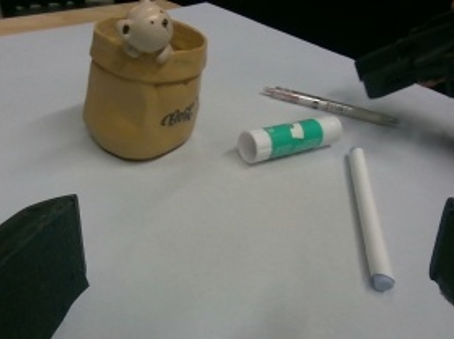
Find the true width of the glue stick. Tell me briefly.
=> Roughly 2.3 cm.
closer one? the tan bear-shaped cup / the glue stick
Tell me briefly.
=> It looks like the tan bear-shaped cup is nearer.
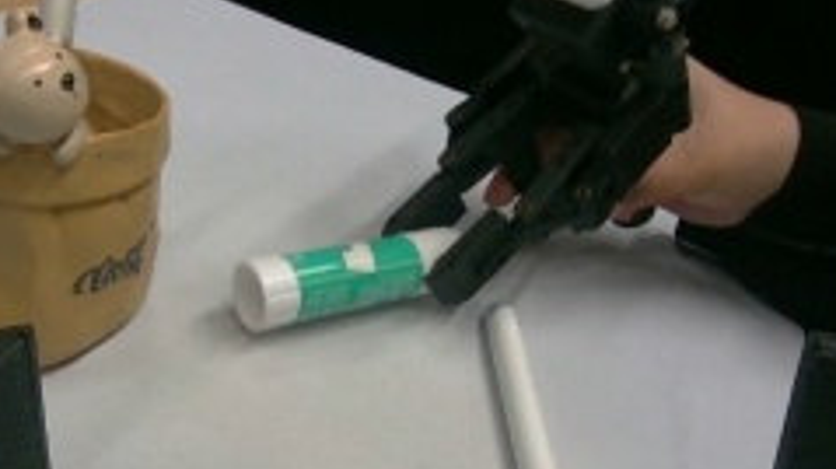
closer one? the glue stick / the tan bear-shaped cup at (22, 246)
Tell me briefly.
=> It looks like the tan bear-shaped cup is nearer.
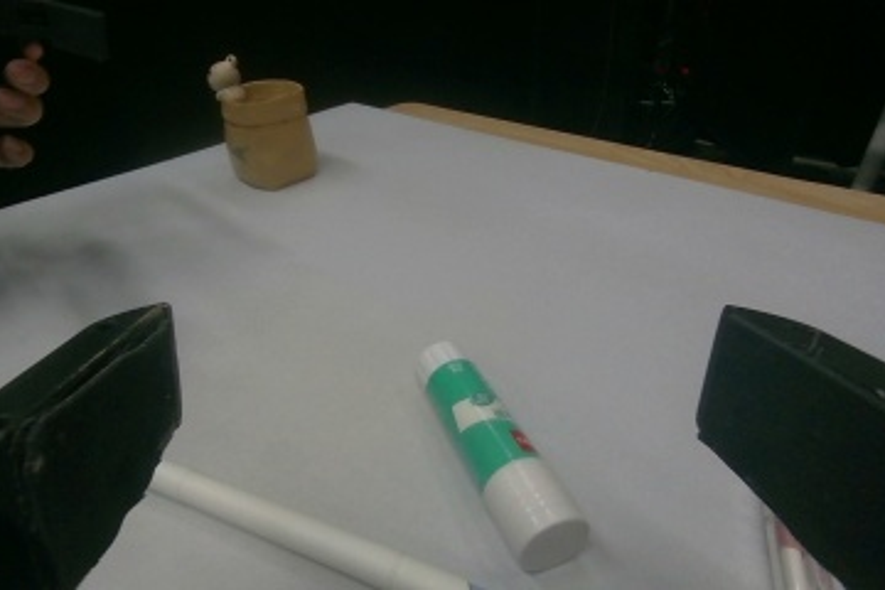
closer one? the pen at (369, 561) / the tan cup
Tell me briefly.
=> It looks like the pen is nearer.
